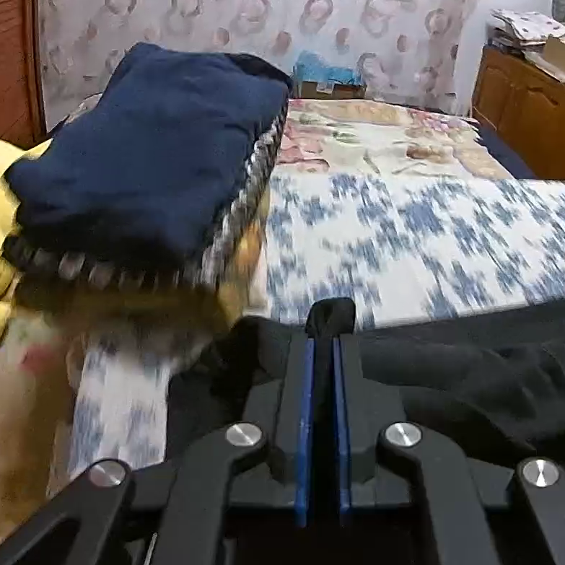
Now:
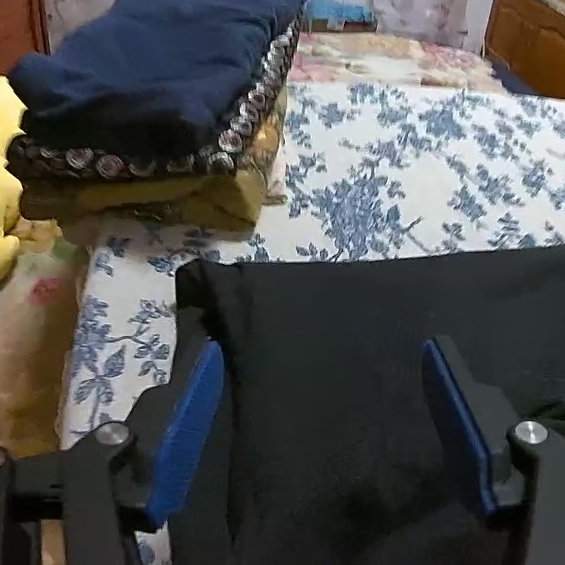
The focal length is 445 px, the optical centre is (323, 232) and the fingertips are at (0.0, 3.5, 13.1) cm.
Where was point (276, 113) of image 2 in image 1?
[258, 219]
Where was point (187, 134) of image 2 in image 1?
[173, 253]
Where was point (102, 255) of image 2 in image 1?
[94, 355]
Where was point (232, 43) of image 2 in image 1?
[215, 151]
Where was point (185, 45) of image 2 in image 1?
[171, 152]
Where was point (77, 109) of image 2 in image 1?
[68, 219]
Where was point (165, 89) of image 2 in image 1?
[151, 203]
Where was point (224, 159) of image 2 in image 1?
[206, 281]
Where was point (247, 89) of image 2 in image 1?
[230, 199]
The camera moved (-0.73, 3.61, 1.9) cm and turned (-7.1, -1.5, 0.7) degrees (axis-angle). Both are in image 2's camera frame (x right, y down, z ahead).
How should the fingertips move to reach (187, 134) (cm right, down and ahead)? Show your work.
In image 1: (173, 253)
Lens distortion: too large to triangulate
Depth ≈ 23.7 cm
Right of the camera ≈ -7.6 cm
Down from the camera ≈ -5.5 cm
Offset = (right, down, depth) - fingertips = (-7.6, -5.5, 23.7) - (0.0, 3.5, 13.1) = (-7.6, -9.0, 10.6) cm
If I closed now, would that point be between the fingertips? no
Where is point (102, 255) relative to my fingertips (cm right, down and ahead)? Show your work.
In image 1: (94, 355)
Lens distortion: too large to triangulate
Depth ≈ 24.0 cm
Right of the camera ≈ -13.1 cm
Down from the camera ≈ 1.4 cm
Offset = (right, down, depth) - fingertips = (-13.1, 1.4, 24.0) - (0.0, 3.5, 13.1) = (-13.1, -2.1, 10.9) cm
If I closed now, would that point be between the fingertips? no
